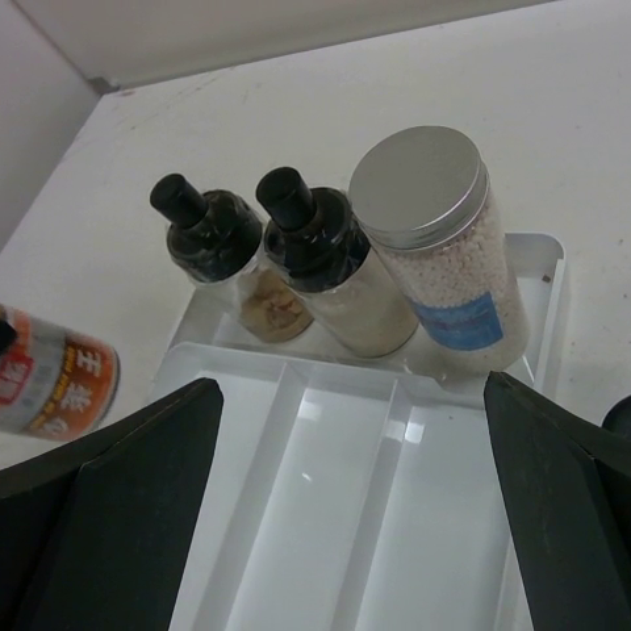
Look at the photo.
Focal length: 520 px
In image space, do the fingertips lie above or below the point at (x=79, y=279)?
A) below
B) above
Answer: A)
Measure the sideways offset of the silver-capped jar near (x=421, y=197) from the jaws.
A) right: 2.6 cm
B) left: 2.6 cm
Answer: A)
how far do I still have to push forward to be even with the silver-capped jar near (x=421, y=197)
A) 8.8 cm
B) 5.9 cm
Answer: A)
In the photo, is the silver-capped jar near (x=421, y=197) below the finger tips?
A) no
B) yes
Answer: A)
